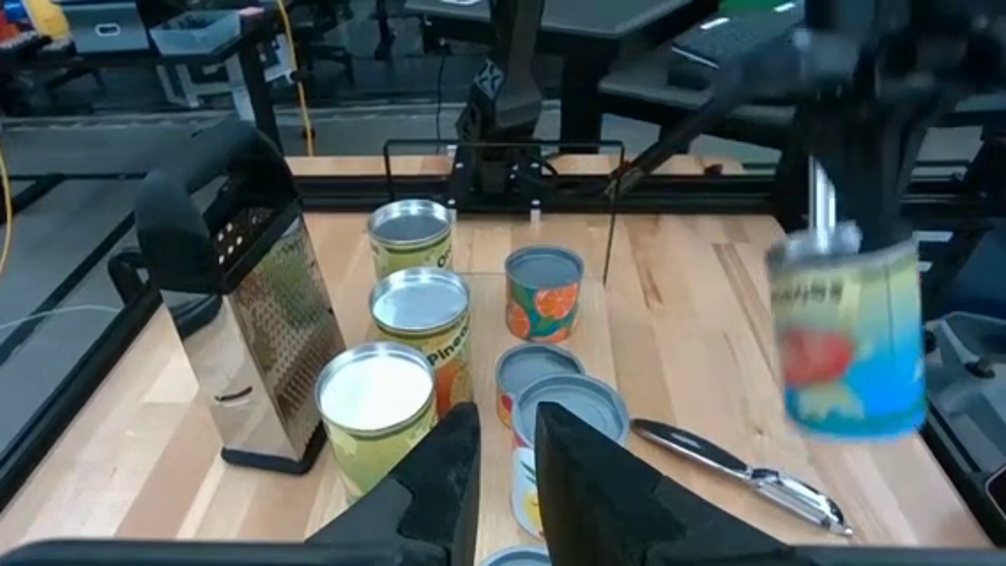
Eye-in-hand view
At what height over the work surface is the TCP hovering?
The drop is 291 millimeters.
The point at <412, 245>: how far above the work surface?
Its height is 139 millimeters.
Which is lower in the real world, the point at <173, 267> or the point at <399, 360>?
It's the point at <399, 360>.
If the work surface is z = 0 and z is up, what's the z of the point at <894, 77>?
Its height is 279 millimeters.
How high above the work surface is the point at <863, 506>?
Its height is 0 millimeters.
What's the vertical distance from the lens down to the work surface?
The camera is at 377 millimeters.
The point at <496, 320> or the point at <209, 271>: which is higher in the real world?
The point at <209, 271> is higher.
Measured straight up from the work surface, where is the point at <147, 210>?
Its height is 223 millimeters.
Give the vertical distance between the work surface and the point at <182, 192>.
It's 233 millimeters up.
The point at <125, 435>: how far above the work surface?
It's 0 millimeters up.
